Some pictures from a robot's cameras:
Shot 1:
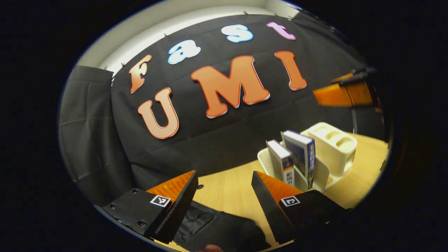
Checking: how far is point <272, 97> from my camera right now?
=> 58.4 centimetres.
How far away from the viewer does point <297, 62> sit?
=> 44.7 centimetres.
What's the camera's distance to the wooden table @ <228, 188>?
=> 50.8 centimetres.
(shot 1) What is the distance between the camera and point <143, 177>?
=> 69.3 centimetres.
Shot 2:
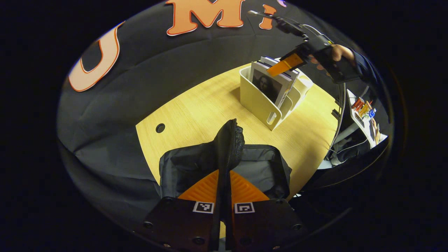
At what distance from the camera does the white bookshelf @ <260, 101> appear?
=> 38.4 centimetres.
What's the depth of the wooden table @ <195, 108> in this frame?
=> 52.9 centimetres.
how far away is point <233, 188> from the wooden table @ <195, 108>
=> 48.7 centimetres.
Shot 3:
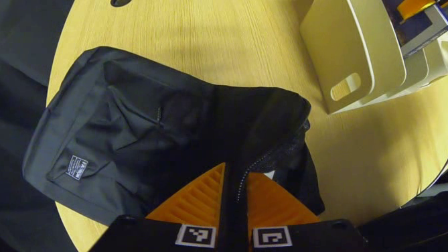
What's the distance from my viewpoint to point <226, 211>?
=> 9.9 centimetres.
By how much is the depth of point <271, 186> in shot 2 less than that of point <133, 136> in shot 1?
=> 35.5 centimetres.
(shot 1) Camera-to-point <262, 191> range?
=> 10.5 centimetres.
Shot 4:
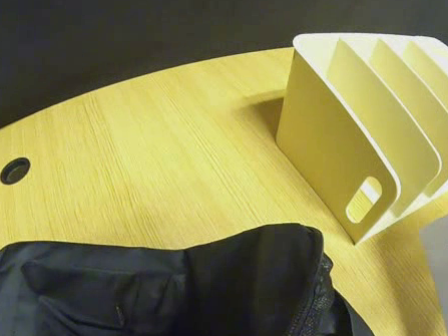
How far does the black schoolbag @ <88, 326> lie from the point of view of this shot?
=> 25.7 centimetres.
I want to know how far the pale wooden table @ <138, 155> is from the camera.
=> 46.1 centimetres.
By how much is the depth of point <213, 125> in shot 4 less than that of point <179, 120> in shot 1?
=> 12.7 centimetres.
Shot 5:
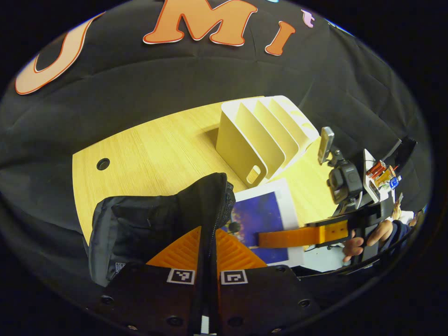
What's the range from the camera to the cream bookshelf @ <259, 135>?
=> 43.4 centimetres.
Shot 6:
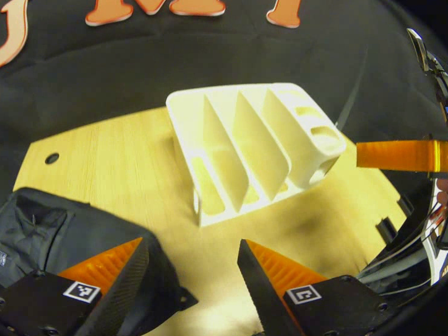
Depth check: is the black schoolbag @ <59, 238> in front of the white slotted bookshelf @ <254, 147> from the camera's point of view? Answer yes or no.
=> Yes.
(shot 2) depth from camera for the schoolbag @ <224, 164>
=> 13.4 centimetres.
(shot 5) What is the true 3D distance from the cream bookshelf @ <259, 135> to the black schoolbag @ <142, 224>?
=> 41.6 centimetres.
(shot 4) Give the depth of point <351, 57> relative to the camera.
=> 38.8 centimetres.
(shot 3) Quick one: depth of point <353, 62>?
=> 26.2 centimetres.
